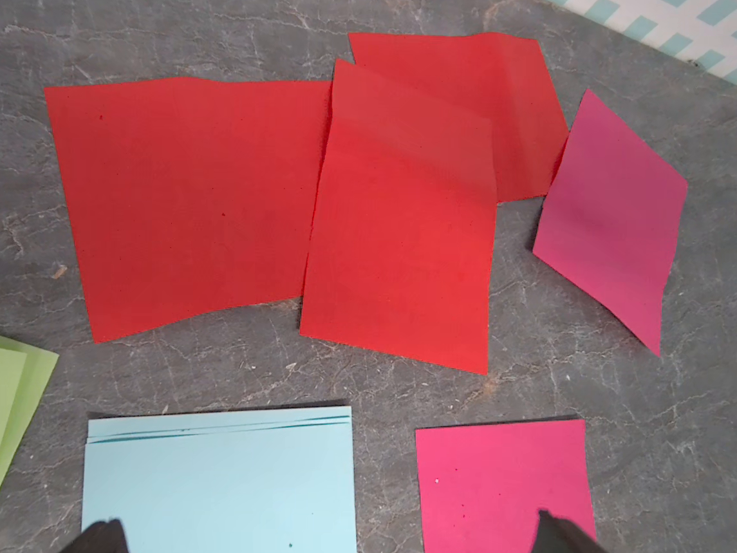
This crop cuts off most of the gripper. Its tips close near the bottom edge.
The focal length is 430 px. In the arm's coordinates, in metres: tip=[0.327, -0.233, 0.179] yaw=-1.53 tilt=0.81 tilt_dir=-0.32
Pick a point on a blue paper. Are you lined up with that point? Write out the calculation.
Blue paper: at (228, 490)
Going straight down, the gripper lands at: (224, 482)
Error right in the picture ≈ 0.003 m
Error up in the picture ≈ -0.004 m
Picture right, in the arm's axes = (cos(yaw), sin(yaw)) = (cos(-1.53), sin(-1.53)) = (0.041, -0.999)
Picture up, in the arm's axes = (-sin(yaw), cos(yaw)) = (0.999, 0.041)
Move = error right × picture right + error up × picture up = 0.003 × (0.041, -0.999) + (-0.004) × (0.999, 0.041) = (-0.004, -0.003) m
Goal = tip + move = (0.327, -0.233) + (-0.004, -0.003) = (0.323, -0.236) m
Distance to move = √((-0.004)² + (-0.003)²) = 0.005 m
Lined up (within 0.02 m)? 0.005 < 0.02, so yes
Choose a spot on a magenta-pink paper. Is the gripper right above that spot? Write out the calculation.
Magenta-pink paper: at (606, 239)
Going straight down, the gripper lands at: (224, 482)
Error right in the picture ≈ 0.329 m
Error up in the picture ≈ 0.182 m
Picture right, in the arm's axes = (cos(yaw), sin(yaw)) = (cos(-1.53), sin(-1.53)) = (0.041, -0.999)
Picture up, in the arm's axes = (-sin(yaw), cos(yaw)) = (0.999, 0.041)
Move = error right × picture right + error up × picture up = 0.329 × (0.041, -0.999) + 0.182 × (0.999, 0.041) = (0.195, -0.321) m
Goal = tip + move = (0.327, -0.233) + (0.195, -0.321) = (0.522, -0.554) m
Distance to move = √(0.195² + (-0.321)²) = 0.376 m
Lined up (within 0.02 m)? 0.376 ≥ 0.02, so no
